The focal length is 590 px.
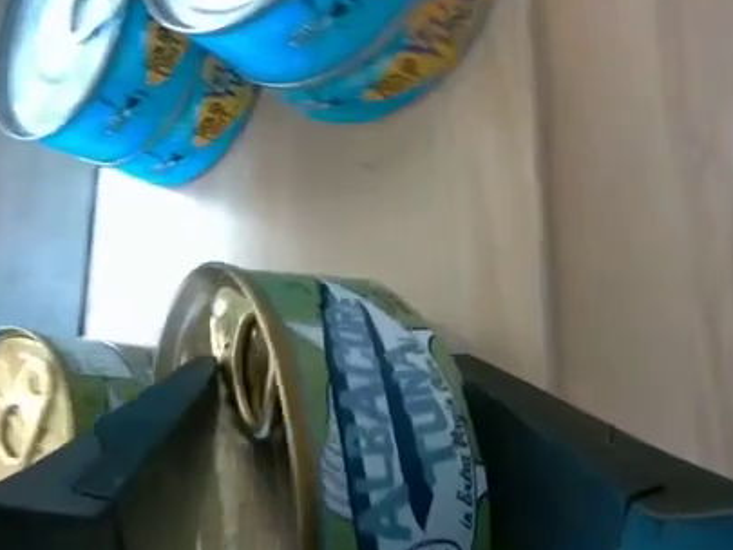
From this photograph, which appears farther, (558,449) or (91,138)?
(91,138)

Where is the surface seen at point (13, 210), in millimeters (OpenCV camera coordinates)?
(-1312, -241, 2023)

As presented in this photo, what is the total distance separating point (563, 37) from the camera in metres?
0.215

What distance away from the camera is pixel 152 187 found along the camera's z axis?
24.3cm

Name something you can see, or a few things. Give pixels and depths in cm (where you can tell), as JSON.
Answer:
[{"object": "green-labelled gold-lid tin", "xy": [382, 440], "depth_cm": 8.2}, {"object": "gold lid", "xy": [247, 485]}]

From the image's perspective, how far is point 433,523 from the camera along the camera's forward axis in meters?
0.082

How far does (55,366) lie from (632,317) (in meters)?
0.171

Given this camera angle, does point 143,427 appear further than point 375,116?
No

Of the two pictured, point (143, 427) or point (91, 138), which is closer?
point (143, 427)

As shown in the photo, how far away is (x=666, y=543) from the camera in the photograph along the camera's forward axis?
0.058 meters

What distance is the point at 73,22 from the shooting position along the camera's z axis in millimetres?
180

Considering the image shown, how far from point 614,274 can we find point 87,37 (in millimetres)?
180

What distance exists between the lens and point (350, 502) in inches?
3.04

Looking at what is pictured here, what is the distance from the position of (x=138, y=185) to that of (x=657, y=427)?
0.699 feet

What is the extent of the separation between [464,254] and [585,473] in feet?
0.343

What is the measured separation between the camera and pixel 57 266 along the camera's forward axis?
1.818 meters

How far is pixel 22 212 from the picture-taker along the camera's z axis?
198.2 cm

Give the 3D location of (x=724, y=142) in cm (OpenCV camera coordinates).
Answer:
(10.3, -3.9, 18.5)
